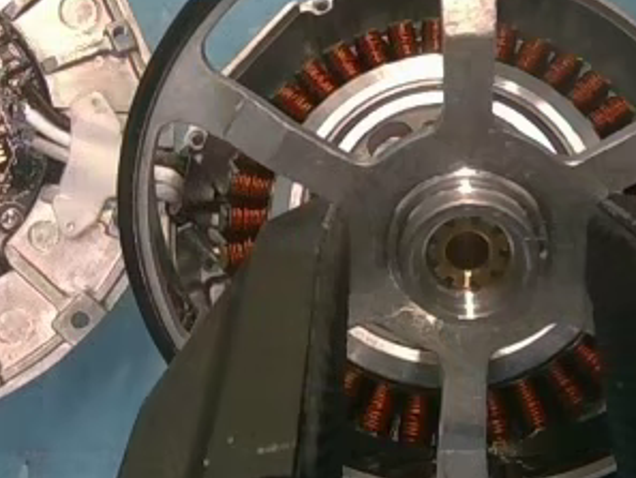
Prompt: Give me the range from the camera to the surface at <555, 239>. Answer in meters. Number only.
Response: 0.104

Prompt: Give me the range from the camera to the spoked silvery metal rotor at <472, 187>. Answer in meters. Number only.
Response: 0.102

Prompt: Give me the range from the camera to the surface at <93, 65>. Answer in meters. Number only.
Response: 0.139

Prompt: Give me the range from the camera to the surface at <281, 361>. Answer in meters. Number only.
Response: 0.073

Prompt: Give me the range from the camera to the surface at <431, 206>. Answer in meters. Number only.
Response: 0.104

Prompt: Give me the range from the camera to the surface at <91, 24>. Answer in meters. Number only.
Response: 0.139

